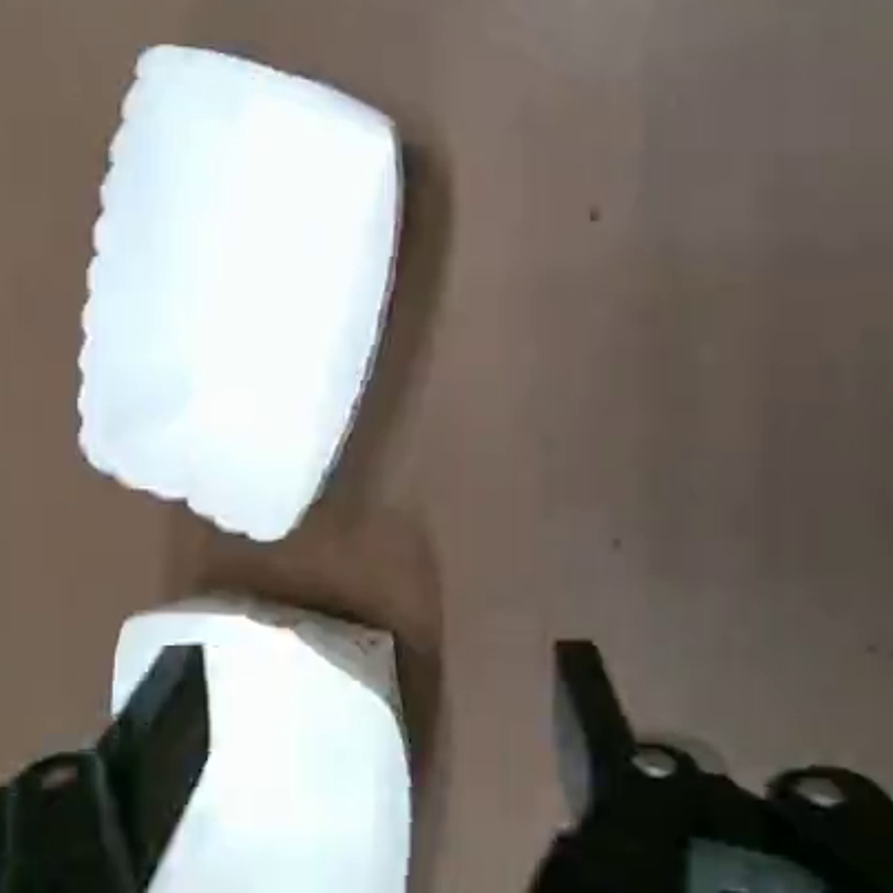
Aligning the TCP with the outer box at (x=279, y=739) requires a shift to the left.
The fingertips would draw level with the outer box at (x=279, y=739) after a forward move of 11.6 centimeters.
